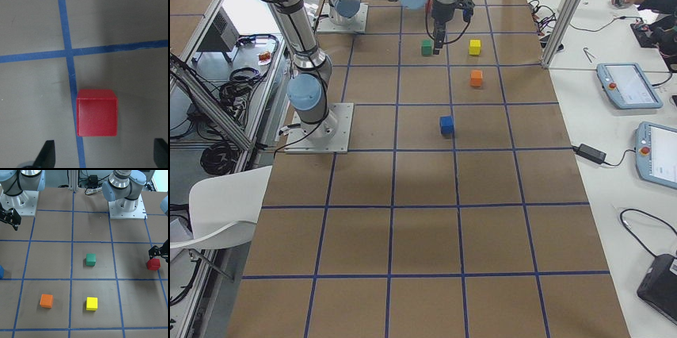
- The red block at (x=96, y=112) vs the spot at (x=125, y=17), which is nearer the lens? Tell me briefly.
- Looks like the red block at (x=96, y=112).
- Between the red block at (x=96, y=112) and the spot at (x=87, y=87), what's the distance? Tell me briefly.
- 5.7 centimeters or so.
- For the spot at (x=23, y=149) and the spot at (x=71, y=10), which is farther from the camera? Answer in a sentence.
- The spot at (x=23, y=149) is deeper.
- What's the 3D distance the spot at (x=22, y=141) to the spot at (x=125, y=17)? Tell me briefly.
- approx 22.7 centimeters
